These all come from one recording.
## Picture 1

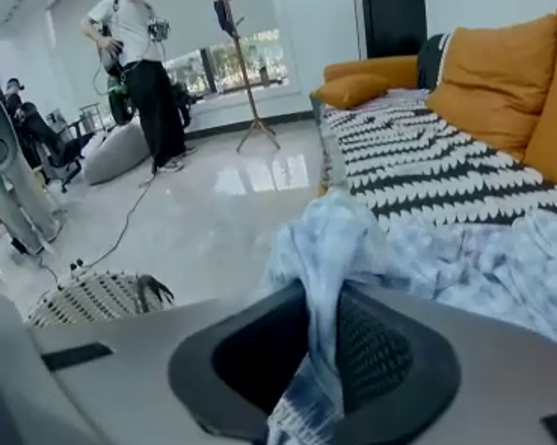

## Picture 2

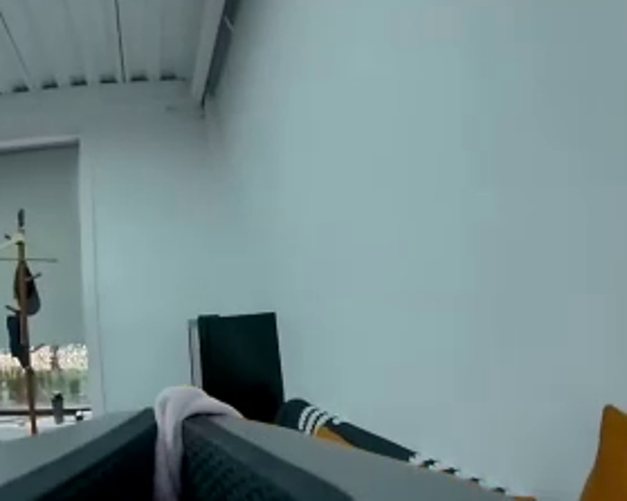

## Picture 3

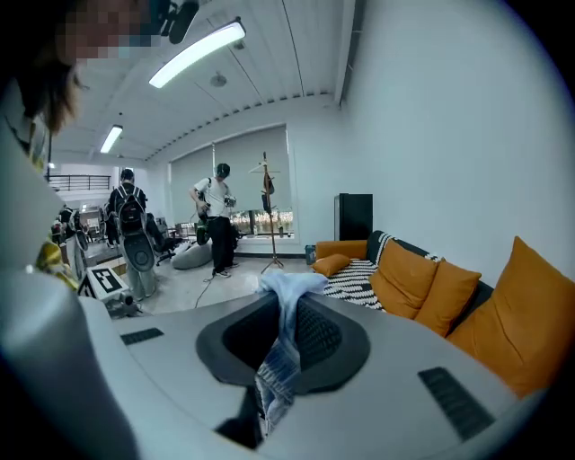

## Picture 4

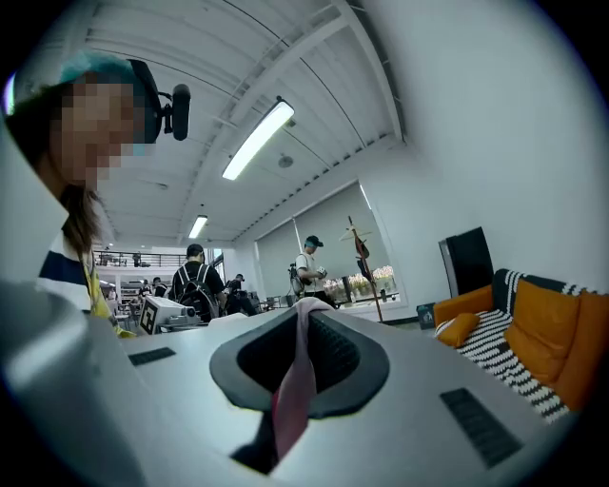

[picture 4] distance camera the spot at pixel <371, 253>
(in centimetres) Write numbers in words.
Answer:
two hundred twenty-five centimetres
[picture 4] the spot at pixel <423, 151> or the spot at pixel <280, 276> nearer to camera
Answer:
the spot at pixel <423, 151>
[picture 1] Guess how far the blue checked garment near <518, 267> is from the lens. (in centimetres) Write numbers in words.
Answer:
fifteen centimetres
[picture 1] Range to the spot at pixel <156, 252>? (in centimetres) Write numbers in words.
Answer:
one hundred five centimetres
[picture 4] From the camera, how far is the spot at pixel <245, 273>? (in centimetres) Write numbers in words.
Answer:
four hundred thirty centimetres
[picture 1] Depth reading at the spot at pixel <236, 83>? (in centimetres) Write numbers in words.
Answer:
two hundred eighteen centimetres
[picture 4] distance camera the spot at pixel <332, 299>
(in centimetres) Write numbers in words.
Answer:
two hundred sixty-seven centimetres
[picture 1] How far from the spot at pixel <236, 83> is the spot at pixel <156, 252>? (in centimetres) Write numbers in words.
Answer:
one hundred ninety-eight centimetres
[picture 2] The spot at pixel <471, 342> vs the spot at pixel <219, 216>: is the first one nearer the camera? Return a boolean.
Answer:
true
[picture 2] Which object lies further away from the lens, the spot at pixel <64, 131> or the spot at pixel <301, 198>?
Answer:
the spot at pixel <64, 131>
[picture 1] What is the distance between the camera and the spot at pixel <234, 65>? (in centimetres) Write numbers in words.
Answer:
two hundred five centimetres
